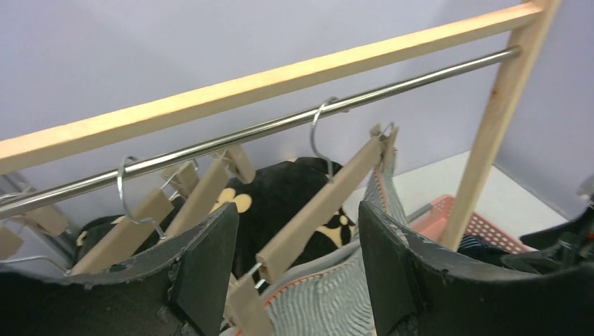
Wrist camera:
Q1. How far would the fingers have to move in a straight line to touch the metal hook @ (x=139, y=222)? Use a full sentence.
A1. Right now, the metal hook @ (x=139, y=222) is 0.152 m from the gripper tips.

